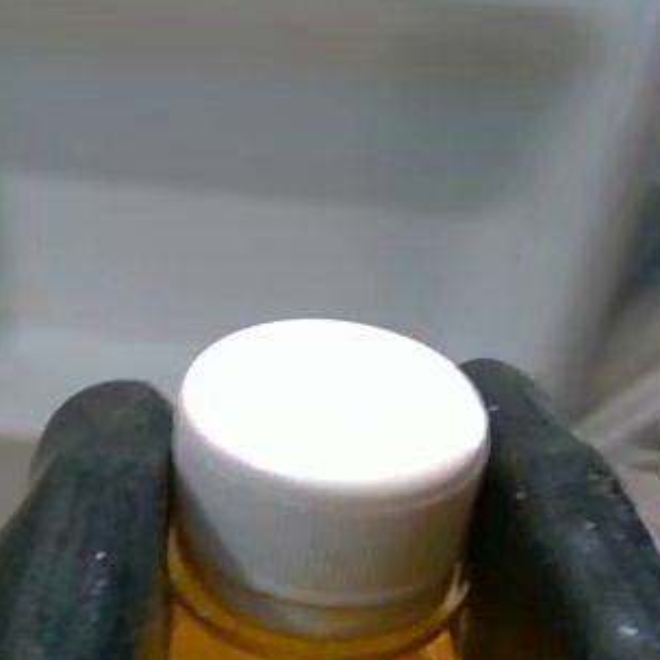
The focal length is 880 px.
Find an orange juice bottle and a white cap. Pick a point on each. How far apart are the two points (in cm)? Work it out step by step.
Orange juice bottle: at (274, 572), depth: about 7.2 cm
White cap: at (333, 439), depth: about 7.2 cm
Gap across the image: about 1.2 cm
Depth gap = 7.2 - 7.2 = 0.0 cm
Total distance = sqrt(gap across the image^2 + depth gap^2) = sqrt(1.2^2 + 0.0^2) = 1.2 cm
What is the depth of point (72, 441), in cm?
7.7
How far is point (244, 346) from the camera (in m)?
0.09
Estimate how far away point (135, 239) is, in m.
0.40
